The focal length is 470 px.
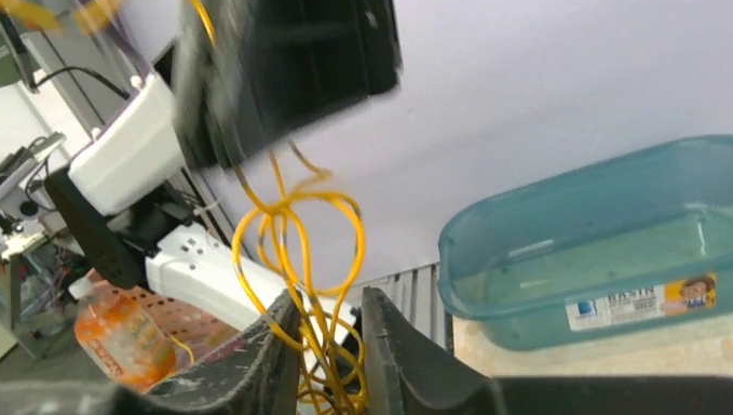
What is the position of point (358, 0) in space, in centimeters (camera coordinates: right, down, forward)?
(-0.2, -6.4, 14.7)

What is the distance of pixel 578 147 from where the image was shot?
0.620 m

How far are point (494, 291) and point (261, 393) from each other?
0.578m

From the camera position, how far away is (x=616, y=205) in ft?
2.019

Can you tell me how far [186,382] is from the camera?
72 mm

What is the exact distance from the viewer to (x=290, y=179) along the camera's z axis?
2.277 feet

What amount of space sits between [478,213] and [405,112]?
172 mm

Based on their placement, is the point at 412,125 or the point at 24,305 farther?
the point at 24,305

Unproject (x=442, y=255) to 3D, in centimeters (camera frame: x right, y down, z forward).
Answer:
(9.4, 6.1, 58.9)

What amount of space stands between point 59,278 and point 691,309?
143.58 inches

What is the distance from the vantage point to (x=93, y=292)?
0.696m

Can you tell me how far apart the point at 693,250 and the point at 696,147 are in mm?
126

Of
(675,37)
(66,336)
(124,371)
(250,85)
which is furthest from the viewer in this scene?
(66,336)

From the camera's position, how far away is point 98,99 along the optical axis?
66.2 centimetres

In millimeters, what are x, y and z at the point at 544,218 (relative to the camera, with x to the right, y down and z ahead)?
(242, 16, 643)

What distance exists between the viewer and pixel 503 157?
63.8cm

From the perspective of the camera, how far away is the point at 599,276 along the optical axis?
0.562 metres

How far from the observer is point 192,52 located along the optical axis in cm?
9.5

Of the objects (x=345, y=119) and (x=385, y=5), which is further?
(x=345, y=119)

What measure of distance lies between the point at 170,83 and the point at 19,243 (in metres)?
2.640

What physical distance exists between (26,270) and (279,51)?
3759 millimetres

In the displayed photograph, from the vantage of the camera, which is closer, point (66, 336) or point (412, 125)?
point (412, 125)

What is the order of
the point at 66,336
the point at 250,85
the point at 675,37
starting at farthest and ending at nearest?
the point at 66,336 > the point at 675,37 > the point at 250,85
